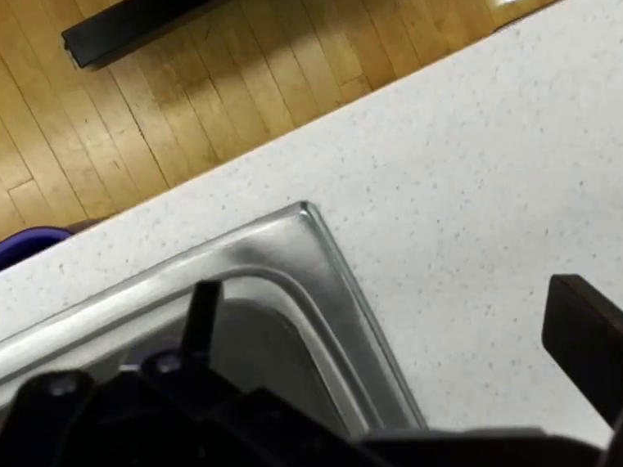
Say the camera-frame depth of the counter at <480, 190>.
I'd estimate 16.0 inches.
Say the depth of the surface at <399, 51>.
I'd estimate 49.8 inches.
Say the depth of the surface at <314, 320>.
I'd estimate 15.6 inches.
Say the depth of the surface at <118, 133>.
I'd estimate 46.5 inches.
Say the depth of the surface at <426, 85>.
I'd estimate 15.4 inches.
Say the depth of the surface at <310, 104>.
I'd estimate 48.9 inches.
